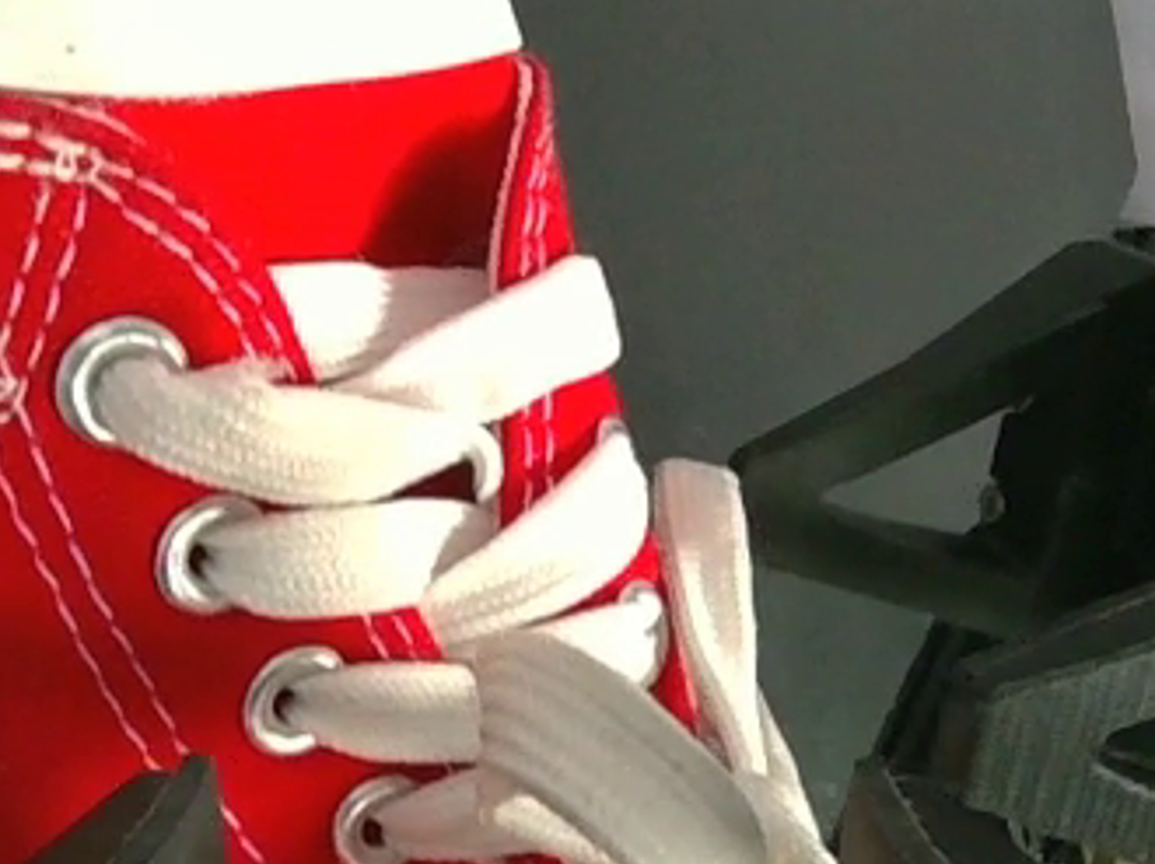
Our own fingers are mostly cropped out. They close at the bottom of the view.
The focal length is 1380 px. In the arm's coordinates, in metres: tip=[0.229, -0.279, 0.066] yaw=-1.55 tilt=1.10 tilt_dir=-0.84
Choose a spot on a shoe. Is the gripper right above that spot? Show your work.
Shoe: at (85, 344)
Where the gripper would land: (238, 811)
Gap right in the picture: about -0.022 m
Gap up in the picture: about 0.034 m
Picture right, in the arm's axes = (cos(yaw), sin(yaw)) = (cos(-1.55), sin(-1.55)) = (0.021, -1.000)
Picture up, in the arm's axes = (-sin(yaw), cos(yaw)) = (1.000, 0.021)
Move = gap right * picture right + gap up * picture up = -0.022 * (0.021, -1.000) + 0.034 * (1.000, 0.021) = (0.034, 0.023) m
Goal = tip + move = (0.229, -0.279) + (0.034, 0.023) = (0.263, -0.256) m
Length of the move = sqrt(0.034^2 + 0.023^2) = 0.041 m
Lined up (within 0.02 m)? 0.041 >= 0.02, so no
